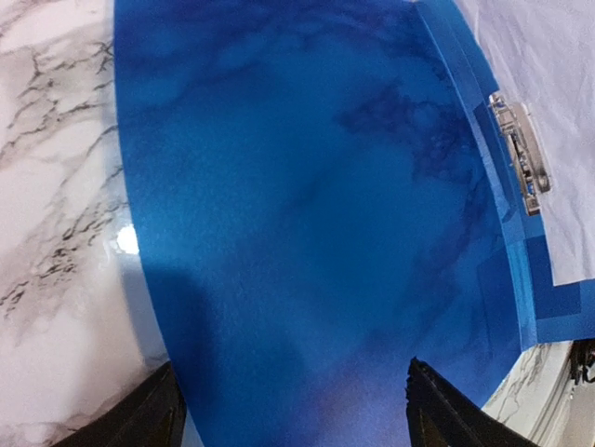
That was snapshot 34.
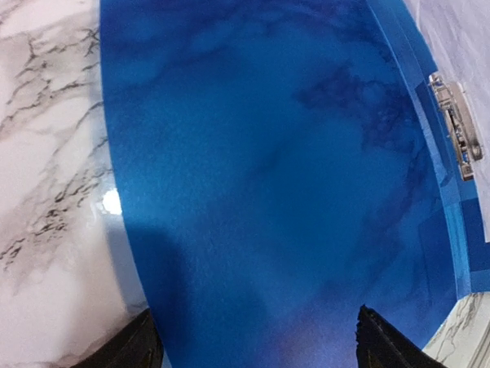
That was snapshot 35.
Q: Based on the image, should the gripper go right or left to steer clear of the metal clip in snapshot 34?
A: Left
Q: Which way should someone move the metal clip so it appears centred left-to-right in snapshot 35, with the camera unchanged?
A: Left
